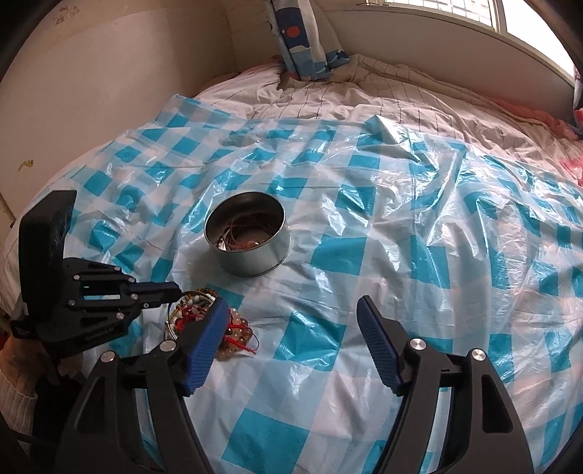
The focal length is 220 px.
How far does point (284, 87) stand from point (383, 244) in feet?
2.673

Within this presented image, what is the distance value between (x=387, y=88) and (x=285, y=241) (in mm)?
805

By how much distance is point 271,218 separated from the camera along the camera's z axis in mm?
285

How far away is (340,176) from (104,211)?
44.8cm

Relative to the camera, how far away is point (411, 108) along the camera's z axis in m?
0.475

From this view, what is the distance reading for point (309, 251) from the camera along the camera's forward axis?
0.264 meters

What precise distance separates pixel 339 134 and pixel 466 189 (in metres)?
0.310

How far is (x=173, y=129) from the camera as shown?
49.0 centimetres

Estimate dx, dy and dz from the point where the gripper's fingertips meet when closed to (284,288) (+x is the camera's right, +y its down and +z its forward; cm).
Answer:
(-1.0, 1.1, 10.7)

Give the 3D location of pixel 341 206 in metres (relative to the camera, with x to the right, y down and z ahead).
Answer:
(0.069, -0.053, 0.309)

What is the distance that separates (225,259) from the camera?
24.3 centimetres

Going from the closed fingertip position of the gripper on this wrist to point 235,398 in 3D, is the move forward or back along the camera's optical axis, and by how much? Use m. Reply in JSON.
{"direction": "forward", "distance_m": 0.022}

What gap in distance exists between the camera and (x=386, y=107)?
1.623 feet

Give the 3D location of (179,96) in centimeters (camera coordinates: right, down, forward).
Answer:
(-36.0, -46.9, 52.7)

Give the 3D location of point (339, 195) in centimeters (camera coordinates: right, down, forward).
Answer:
(7.0, -7.3, 32.4)

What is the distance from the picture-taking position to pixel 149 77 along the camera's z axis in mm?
578

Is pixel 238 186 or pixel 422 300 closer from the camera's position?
pixel 422 300

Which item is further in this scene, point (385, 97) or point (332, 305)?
point (385, 97)

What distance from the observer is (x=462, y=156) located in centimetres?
34.5

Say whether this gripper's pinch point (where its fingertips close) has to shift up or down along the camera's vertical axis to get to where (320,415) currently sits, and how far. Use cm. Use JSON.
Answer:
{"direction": "down", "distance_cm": 9.4}

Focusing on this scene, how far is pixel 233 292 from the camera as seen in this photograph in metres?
0.244

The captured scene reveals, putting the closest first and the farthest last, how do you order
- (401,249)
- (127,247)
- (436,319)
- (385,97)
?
1. (436,319)
2. (401,249)
3. (127,247)
4. (385,97)

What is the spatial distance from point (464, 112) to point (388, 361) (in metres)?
0.822

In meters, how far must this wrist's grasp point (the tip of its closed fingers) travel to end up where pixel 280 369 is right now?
0.084

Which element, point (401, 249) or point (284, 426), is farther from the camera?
point (401, 249)

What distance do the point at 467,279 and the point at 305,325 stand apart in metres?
0.178

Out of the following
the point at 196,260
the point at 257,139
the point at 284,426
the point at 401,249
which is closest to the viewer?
the point at 284,426
